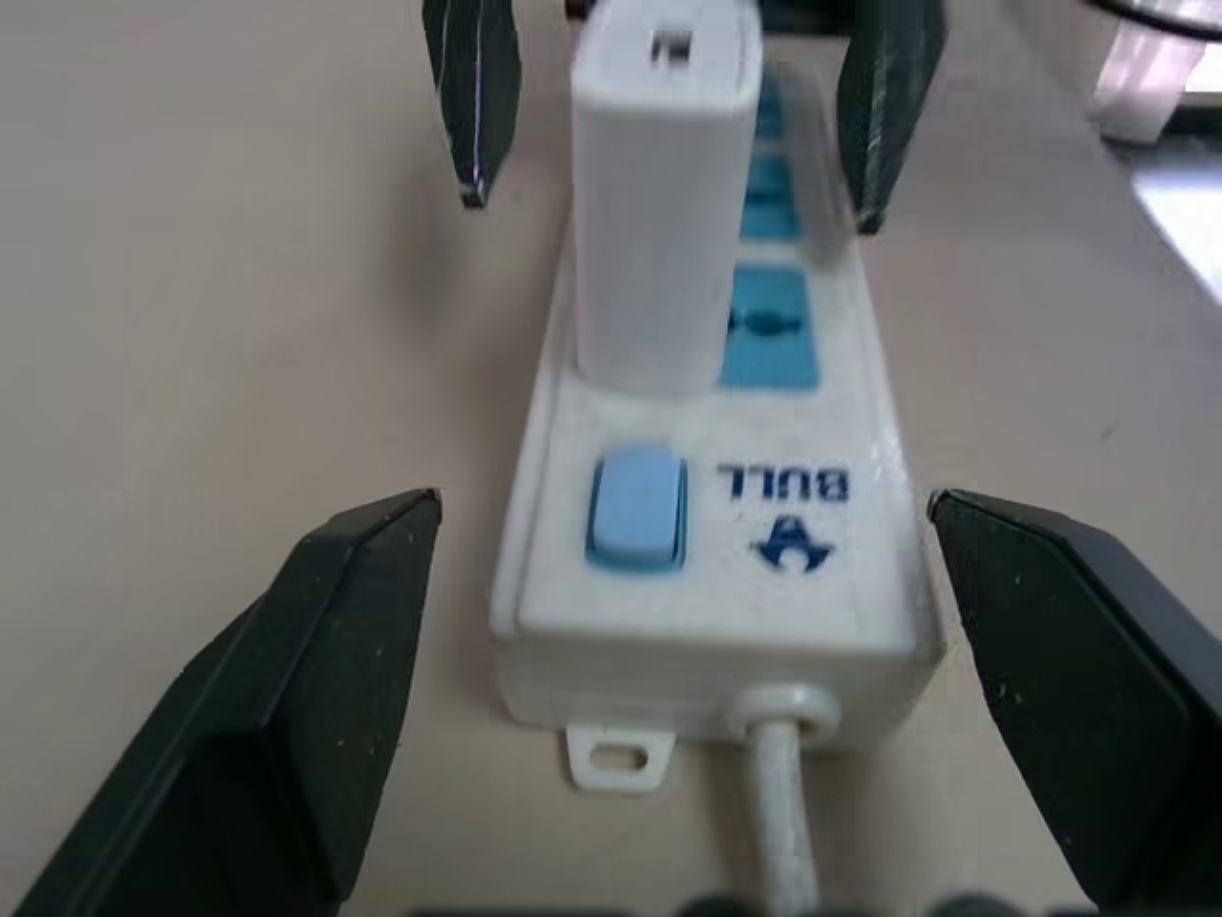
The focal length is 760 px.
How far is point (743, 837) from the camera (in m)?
0.098
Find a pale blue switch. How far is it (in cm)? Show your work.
Location: (634, 509)
Opposite edges: (591, 504), (684, 510)
Span in the image = sqrt((684 - 591)**2 + (510 - 504)**2) = 93 px
True span ~ 1.2 cm
Distance from the camera = focal length * true span / span in the image = 760 * 1.2 / 93 = 9.8 cm
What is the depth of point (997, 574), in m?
0.086
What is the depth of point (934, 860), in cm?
9.3
